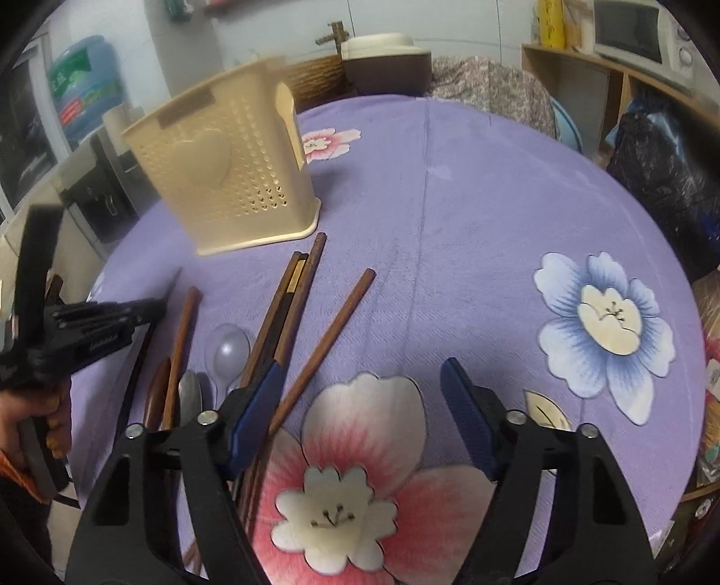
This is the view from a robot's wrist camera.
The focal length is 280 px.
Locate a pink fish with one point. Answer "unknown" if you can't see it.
unknown
